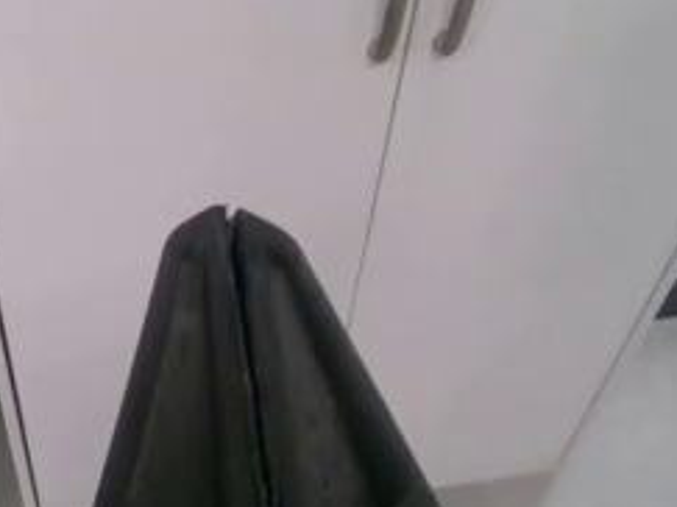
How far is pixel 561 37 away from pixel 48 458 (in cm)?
46.2

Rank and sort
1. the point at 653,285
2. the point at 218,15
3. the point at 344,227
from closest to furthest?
the point at 218,15, the point at 344,227, the point at 653,285

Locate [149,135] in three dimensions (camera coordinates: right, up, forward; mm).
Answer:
(-105, 65, 498)

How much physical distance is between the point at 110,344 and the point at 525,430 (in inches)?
16.37

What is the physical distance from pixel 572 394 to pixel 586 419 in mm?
32

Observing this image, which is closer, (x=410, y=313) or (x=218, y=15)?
(x=218, y=15)

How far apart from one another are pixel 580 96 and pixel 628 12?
0.06 meters

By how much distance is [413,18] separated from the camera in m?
0.51

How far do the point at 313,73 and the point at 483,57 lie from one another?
97 millimetres

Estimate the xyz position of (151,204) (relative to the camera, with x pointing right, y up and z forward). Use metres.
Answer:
(-0.111, 0.029, 0.536)

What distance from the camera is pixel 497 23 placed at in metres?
0.53

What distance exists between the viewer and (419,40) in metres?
0.52

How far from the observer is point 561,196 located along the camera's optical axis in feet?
2.11

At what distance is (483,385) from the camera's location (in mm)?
788

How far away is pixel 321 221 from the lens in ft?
1.95

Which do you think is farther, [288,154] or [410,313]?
[410,313]

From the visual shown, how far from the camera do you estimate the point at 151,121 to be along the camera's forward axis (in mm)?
493

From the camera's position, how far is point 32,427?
648mm

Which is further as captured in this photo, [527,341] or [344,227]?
[527,341]

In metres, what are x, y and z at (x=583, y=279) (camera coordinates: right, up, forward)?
(0.171, -0.020, 0.715)

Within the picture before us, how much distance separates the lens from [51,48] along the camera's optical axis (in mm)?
441

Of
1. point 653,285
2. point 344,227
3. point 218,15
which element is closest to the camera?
point 218,15

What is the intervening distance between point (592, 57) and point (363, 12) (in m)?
0.15
